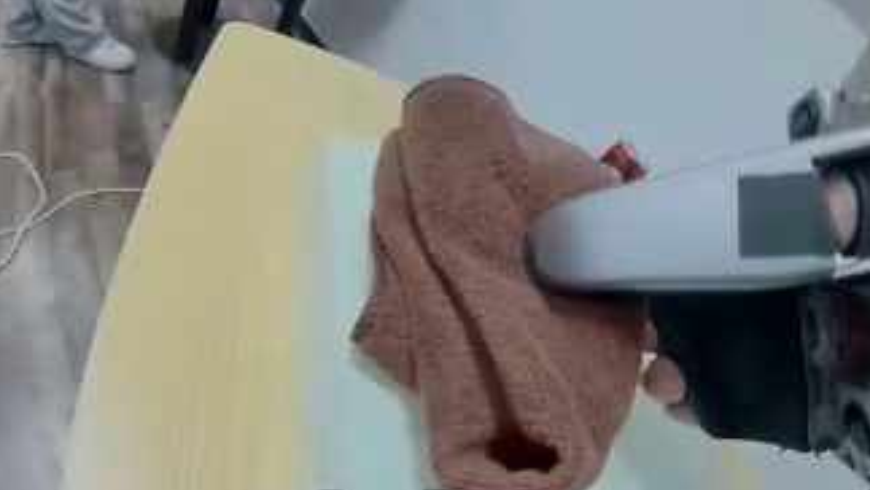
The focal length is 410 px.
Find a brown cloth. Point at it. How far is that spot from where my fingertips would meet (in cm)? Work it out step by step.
Where the fingertips would meet: pixel (407, 480), depth ≈ 11.0 cm
Brown cloth: pixel (523, 375), depth ≈ 10.4 cm
Ahead = object depth - fingertip depth = 10.4 - 11.0 = -0.6 cm
Right of the fingertips ≈ 3.1 cm
Down from the fingertips ≈ -3.1 cm
Total distance = sqrt(ahead^2 + right^2 + down^2) = sqrt((-0.6)^2 + 3.1^2 + (-3.1)^2) = 4.4 cm
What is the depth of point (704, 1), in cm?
68.5
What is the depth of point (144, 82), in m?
1.23
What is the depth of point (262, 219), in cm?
21.5
